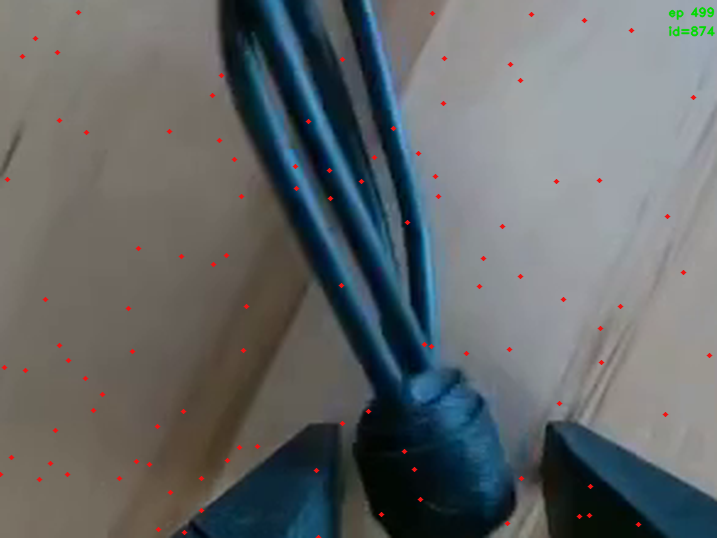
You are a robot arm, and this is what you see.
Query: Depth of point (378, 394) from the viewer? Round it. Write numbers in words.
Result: Nine centimetres.
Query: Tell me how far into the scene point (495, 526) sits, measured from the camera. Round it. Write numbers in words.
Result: Nine centimetres.
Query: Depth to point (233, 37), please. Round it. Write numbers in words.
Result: Nine centimetres.
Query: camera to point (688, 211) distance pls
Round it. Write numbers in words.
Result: Ten centimetres.
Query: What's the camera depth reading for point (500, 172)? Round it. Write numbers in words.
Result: Ten centimetres.
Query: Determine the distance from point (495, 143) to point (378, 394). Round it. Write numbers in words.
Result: Three centimetres.
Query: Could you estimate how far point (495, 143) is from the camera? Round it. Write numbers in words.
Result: Ten centimetres.
